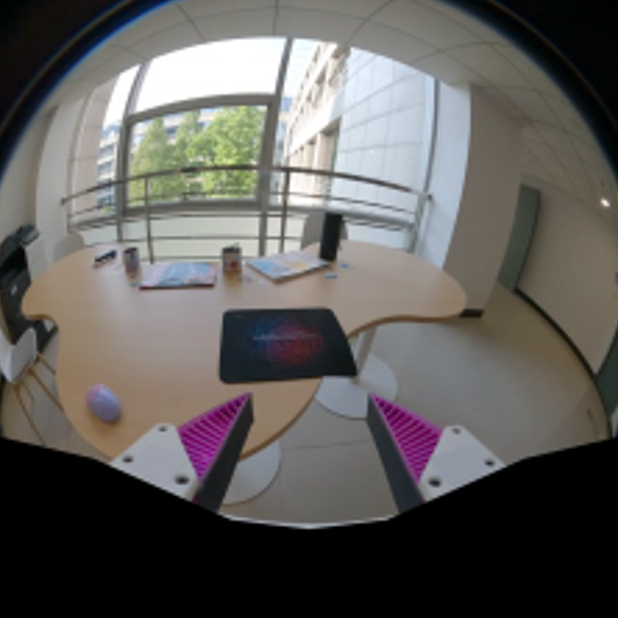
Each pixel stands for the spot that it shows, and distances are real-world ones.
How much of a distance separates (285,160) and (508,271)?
4542 mm

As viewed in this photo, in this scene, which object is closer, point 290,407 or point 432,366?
point 290,407

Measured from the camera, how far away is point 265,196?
1945 millimetres

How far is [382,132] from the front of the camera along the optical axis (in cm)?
245.6

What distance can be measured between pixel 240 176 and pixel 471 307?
271.9cm

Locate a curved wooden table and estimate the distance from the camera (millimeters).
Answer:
(151,327), 530 millimeters

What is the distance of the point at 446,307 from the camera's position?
813 mm

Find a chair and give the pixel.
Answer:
[15,276]

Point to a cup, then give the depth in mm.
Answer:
(232, 263), 801 mm

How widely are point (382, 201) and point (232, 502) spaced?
255.1 centimetres

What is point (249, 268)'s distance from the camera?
0.887 metres

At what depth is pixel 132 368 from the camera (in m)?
0.404

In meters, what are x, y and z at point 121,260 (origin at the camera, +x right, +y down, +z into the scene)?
(-0.875, -0.226, 0.861)

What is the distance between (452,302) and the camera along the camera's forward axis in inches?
33.92

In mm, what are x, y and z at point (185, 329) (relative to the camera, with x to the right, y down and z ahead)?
(-305, 52, 545)

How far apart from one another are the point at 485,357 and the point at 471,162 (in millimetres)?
1755

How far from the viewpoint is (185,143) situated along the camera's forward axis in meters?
1.558

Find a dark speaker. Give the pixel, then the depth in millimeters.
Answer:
[332,238], 996 millimeters

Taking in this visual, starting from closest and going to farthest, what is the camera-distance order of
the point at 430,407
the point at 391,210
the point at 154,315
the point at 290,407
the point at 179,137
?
the point at 290,407 → the point at 154,315 → the point at 430,407 → the point at 179,137 → the point at 391,210

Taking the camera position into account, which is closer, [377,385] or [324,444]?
[324,444]

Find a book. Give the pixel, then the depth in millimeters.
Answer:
[179,274], 776 millimeters

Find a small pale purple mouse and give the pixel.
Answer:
[104, 405]

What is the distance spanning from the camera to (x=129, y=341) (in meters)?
0.470
